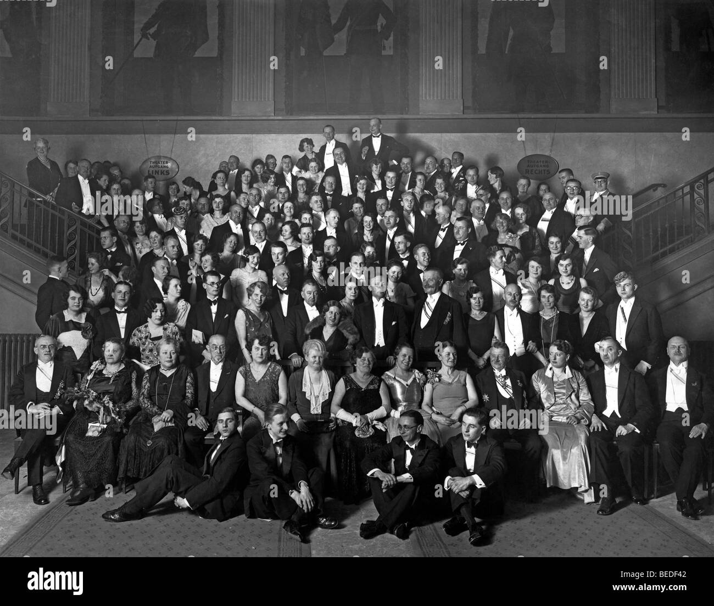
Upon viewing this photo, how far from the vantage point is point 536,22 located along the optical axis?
9.74 metres

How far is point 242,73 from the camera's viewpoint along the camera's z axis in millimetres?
10250

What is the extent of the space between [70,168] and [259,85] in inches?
121

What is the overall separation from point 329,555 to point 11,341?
4.52 meters

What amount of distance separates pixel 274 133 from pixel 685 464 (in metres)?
7.55

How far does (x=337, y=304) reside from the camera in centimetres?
572

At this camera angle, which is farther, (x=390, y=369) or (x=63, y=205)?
(x=63, y=205)

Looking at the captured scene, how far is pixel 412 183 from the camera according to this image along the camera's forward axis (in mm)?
8531

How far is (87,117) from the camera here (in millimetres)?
10383

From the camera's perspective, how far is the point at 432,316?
587 cm

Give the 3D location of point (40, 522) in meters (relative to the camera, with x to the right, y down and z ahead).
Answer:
(-2.06, 1.43, 4.58)

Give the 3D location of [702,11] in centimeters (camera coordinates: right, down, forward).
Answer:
(460, -387, 938)

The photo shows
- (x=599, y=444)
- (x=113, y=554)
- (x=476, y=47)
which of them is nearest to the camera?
(x=113, y=554)

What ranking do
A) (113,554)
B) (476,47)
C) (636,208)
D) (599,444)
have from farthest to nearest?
1. (476,47)
2. (636,208)
3. (599,444)
4. (113,554)

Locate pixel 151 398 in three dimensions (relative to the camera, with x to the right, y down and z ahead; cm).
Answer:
(-151, 70, 519)

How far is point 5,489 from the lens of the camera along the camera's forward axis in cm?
520

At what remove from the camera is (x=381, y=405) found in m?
5.21

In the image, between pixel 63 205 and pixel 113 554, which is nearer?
pixel 113 554

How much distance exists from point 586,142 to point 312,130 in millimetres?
4052

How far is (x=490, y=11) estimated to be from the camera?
9922 millimetres

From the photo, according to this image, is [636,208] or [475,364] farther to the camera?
[636,208]

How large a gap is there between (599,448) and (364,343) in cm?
196

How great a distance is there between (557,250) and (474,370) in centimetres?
166
